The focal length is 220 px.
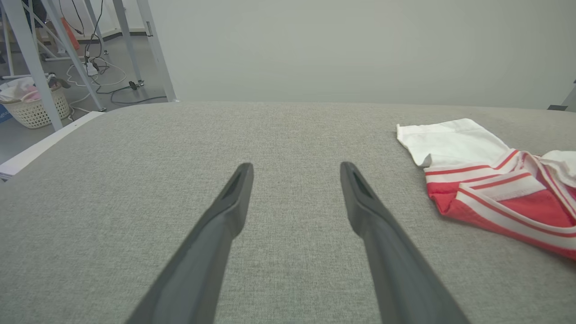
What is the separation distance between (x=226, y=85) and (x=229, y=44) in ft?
0.370

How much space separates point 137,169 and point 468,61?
29.44 inches

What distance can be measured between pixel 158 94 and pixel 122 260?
4.511 ft

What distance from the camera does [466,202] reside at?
0.611 ft

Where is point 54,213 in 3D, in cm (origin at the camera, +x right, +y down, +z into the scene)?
(-22.4, 5.7, 19.9)

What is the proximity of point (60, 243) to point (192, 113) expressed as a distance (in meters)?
0.232

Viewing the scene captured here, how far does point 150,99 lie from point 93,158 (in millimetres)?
1153

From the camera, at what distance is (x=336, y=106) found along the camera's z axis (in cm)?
39.1

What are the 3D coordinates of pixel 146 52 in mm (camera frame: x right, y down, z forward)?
(-1283, -931, 1960)

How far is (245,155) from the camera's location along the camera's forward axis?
0.261 metres

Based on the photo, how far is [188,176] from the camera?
0.235m

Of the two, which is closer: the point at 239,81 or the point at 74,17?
the point at 239,81

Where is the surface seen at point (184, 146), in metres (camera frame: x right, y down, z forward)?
(-0.131, -0.010, 0.277)

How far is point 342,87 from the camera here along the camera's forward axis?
60.8 centimetres

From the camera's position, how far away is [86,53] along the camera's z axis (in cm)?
160.2

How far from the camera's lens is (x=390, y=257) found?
2.43 inches

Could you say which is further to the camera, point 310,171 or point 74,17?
point 74,17

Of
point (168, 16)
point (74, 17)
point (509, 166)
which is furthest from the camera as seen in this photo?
point (74, 17)

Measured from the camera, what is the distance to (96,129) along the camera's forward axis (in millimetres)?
328

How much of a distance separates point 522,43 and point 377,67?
356 millimetres

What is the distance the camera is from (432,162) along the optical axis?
223mm

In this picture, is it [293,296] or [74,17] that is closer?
[293,296]

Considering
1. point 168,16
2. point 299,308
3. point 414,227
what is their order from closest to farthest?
1. point 299,308
2. point 414,227
3. point 168,16
